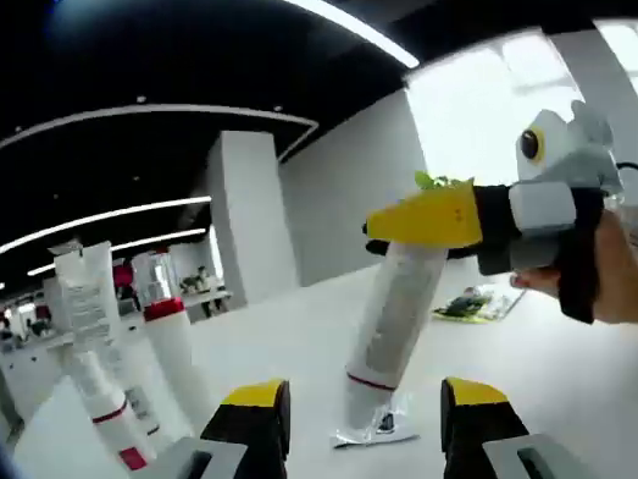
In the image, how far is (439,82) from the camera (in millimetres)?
2125

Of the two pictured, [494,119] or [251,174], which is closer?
[494,119]

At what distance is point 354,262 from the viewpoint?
325.7cm

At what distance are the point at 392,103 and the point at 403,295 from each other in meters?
3.018

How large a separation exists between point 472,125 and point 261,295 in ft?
8.852

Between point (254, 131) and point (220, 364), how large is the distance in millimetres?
3439

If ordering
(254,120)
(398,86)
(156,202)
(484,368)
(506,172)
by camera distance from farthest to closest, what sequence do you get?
(156,202), (254,120), (398,86), (506,172), (484,368)

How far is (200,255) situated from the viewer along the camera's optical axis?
495.3cm

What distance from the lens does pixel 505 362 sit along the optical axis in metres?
0.175

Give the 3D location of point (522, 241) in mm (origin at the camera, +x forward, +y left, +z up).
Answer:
(94, -94, 1)

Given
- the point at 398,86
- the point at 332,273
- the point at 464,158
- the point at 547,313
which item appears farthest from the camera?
the point at 332,273

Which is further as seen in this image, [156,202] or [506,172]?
[156,202]

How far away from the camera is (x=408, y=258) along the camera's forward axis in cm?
11.2

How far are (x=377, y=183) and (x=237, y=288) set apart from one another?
75.69 inches

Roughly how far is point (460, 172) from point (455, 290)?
207.5cm

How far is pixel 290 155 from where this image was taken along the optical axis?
408.2 centimetres

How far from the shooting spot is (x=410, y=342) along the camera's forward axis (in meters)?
0.109

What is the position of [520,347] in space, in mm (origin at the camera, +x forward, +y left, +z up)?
(185, -200, -107)

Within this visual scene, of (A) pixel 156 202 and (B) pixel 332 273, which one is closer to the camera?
(B) pixel 332 273

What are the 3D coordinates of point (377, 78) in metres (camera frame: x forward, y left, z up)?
(2.586, -0.606, 1.916)

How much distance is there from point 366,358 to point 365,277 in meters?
0.924

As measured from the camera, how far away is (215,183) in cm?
283.4

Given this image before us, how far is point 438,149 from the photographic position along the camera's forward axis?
2257 millimetres
